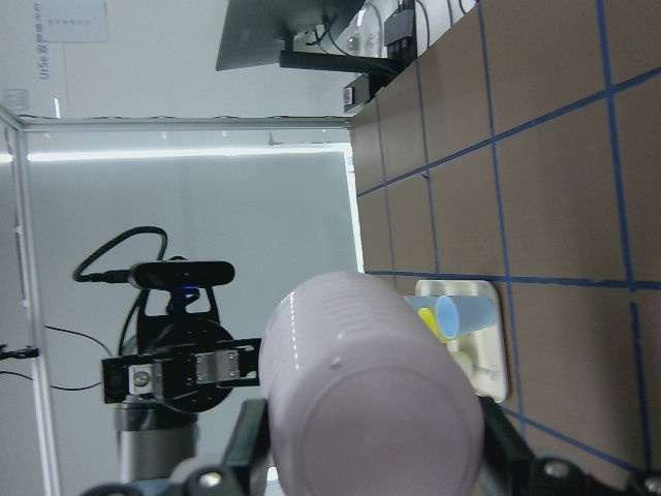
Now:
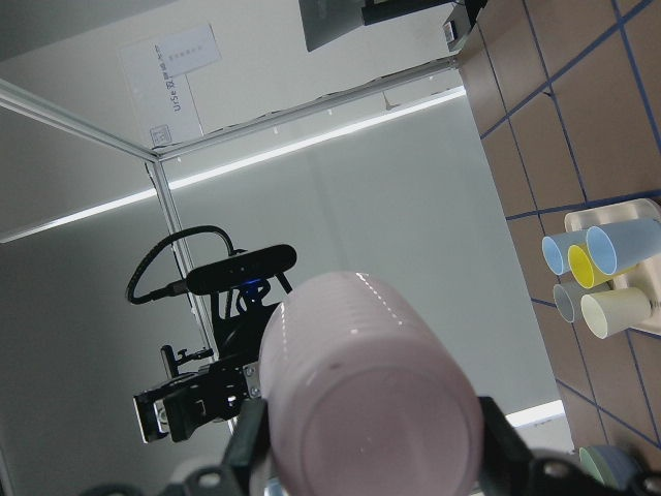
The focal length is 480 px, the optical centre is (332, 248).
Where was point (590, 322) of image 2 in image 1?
hidden
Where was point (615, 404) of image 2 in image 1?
hidden
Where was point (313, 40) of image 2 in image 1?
[225, 62]
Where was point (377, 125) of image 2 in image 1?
[257, 156]
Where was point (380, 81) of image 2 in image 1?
[280, 119]
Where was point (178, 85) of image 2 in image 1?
[51, 52]
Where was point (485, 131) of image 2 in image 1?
[363, 191]
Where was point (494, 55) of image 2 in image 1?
[384, 129]
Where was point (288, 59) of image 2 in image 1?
[182, 66]
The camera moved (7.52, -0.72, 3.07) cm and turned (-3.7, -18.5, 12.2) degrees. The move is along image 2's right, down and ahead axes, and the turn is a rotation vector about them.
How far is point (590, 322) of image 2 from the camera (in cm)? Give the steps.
Same point in image 1: hidden, so can't triangulate
Depth ~ 81.7 cm
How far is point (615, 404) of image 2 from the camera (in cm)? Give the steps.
Same point in image 1: hidden, so can't triangulate
Depth ~ 103.2 cm
